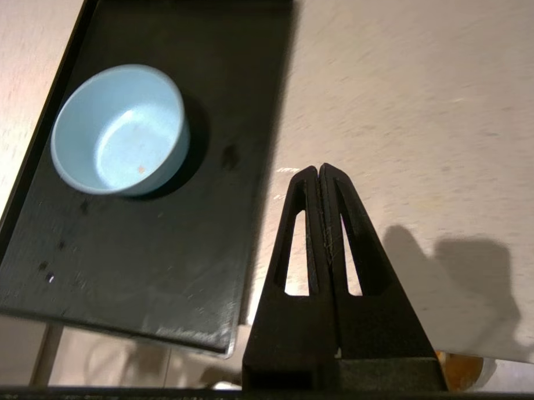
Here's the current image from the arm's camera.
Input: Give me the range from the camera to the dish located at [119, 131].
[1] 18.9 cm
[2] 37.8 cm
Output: [2] 37.8 cm
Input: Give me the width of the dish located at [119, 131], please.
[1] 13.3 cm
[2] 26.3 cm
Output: [1] 13.3 cm
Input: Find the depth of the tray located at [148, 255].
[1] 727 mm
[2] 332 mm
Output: [2] 332 mm
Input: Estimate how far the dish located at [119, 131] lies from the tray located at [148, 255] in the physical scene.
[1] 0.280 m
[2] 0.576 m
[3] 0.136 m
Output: [3] 0.136 m
